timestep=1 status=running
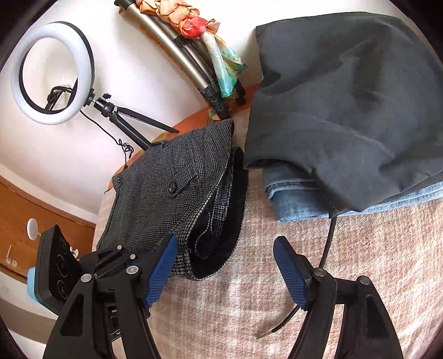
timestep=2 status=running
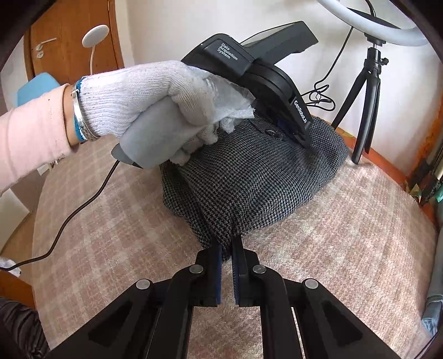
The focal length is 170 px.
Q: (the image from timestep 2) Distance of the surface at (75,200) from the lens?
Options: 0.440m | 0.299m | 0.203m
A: 0.203m
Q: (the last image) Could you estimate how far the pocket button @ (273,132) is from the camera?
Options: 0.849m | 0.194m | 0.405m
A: 0.194m
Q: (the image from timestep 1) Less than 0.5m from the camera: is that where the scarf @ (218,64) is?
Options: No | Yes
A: Yes
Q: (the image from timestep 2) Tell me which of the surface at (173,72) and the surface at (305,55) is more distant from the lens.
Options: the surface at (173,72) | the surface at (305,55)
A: the surface at (305,55)
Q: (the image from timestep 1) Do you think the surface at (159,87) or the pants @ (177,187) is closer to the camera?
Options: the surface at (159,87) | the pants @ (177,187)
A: the pants @ (177,187)
